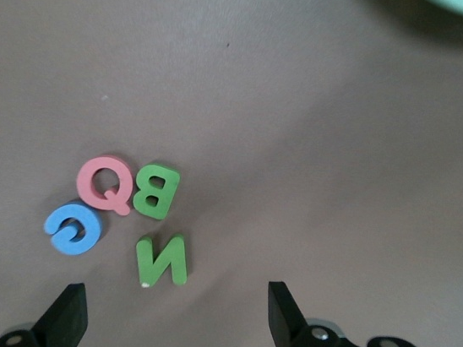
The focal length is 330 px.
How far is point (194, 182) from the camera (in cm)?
20.6
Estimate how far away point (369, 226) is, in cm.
21.9
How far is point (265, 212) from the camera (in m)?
0.212
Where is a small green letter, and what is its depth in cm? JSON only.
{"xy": [173, 254], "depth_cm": 20.4}
